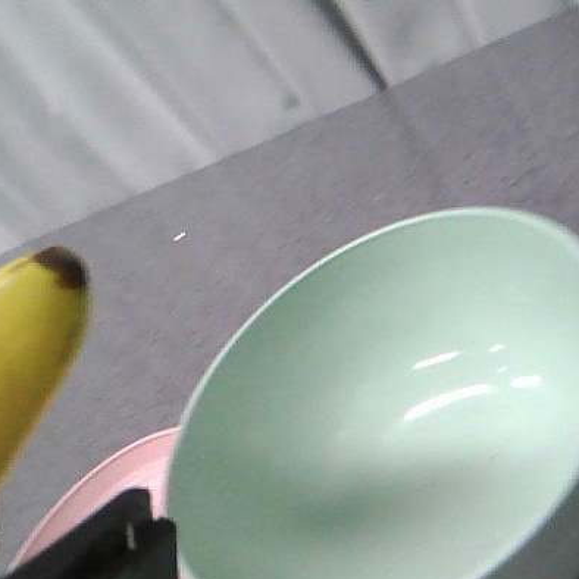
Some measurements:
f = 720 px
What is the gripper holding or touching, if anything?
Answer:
Unclear; too little of it shows
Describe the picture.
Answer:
A mint-green bowl sits on a grey speckled surface, with part of a pink dish, a banana tip and a black gripper part at the edges.
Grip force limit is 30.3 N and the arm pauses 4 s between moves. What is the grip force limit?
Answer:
The grip force limit is 30.3 N.
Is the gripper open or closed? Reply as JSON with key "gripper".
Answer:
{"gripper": "unclear"}
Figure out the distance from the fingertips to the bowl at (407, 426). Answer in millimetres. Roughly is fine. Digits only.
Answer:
251
